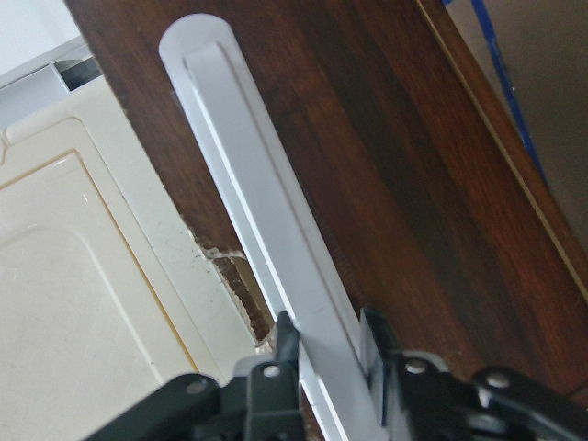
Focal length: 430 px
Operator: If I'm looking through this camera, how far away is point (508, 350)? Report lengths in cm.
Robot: 26.8cm
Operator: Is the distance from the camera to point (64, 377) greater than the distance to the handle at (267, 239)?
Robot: yes
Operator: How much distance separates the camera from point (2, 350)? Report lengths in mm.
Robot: 256mm
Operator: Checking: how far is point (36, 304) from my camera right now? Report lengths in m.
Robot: 0.258m
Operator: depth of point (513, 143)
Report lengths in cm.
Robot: 27.4cm
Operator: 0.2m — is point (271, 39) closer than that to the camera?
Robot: no
